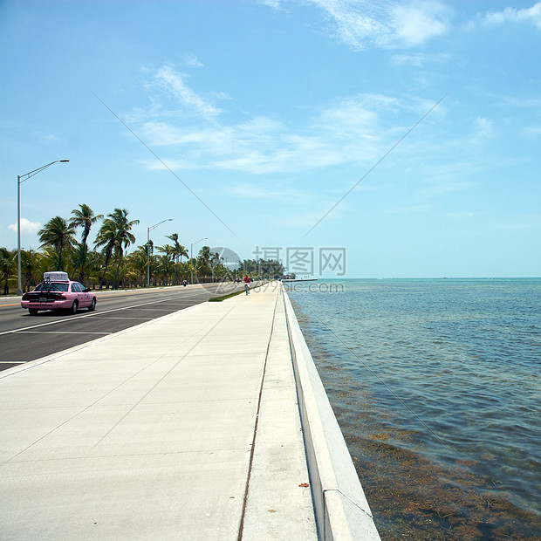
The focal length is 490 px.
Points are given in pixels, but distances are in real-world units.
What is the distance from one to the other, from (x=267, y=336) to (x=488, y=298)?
58.9 meters

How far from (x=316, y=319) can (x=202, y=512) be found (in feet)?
83.2

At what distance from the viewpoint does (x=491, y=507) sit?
16.7ft

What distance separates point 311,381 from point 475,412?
3261 millimetres

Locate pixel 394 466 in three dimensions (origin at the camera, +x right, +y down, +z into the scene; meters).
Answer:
(1.53, 2.41, 6.05)

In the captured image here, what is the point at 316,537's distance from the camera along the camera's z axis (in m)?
3.37

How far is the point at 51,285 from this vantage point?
2231cm

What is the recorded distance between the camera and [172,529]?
138 inches

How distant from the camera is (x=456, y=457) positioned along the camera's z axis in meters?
6.46

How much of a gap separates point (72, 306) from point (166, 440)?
18.8 metres

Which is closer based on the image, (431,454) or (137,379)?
(431,454)

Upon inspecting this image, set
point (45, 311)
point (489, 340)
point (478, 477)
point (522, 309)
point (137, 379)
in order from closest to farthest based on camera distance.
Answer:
point (478, 477) < point (137, 379) < point (489, 340) < point (45, 311) < point (522, 309)

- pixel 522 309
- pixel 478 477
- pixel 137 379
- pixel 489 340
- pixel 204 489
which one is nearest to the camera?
pixel 204 489

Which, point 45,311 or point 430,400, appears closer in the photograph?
point 430,400

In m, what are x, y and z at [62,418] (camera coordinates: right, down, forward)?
(-2.57, 1.83, 6.08)

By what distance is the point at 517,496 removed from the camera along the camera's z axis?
212 inches

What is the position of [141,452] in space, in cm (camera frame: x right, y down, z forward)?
(-129, 182, 493)

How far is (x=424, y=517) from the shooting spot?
189 inches

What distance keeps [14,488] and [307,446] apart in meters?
2.63

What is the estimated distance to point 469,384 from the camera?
1115 cm

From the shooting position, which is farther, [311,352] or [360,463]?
[311,352]

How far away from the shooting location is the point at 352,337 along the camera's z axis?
65.5 ft

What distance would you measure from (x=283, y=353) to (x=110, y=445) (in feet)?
19.0
